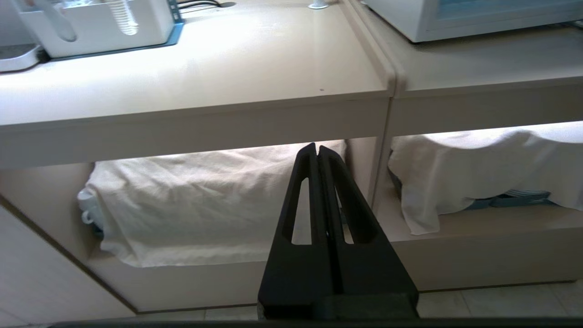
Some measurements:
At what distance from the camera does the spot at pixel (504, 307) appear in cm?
103.8 cm

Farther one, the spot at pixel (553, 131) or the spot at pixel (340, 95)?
the spot at pixel (553, 131)

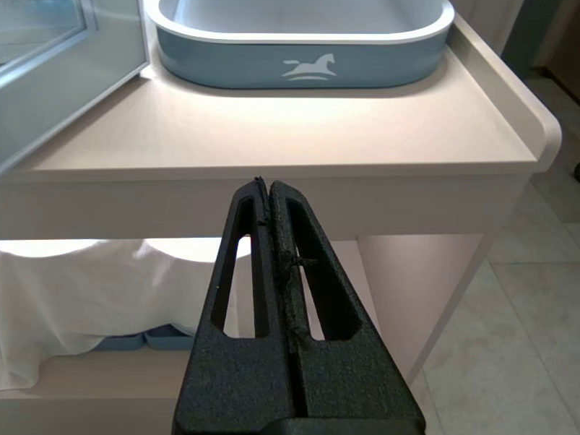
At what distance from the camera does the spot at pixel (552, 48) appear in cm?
241.4 cm

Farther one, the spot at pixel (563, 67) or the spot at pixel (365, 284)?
the spot at pixel (563, 67)

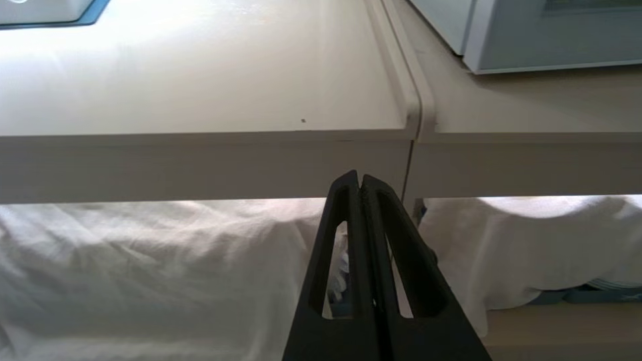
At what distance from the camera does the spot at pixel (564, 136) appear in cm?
46.6 cm

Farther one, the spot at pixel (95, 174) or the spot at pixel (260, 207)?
the spot at pixel (260, 207)

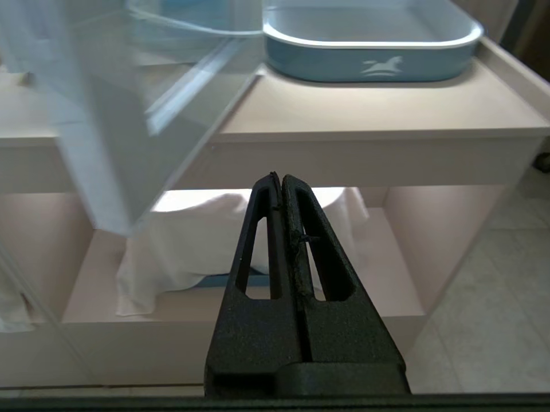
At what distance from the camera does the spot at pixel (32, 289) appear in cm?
69.4 cm

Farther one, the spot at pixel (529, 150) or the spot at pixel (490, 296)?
the spot at pixel (490, 296)

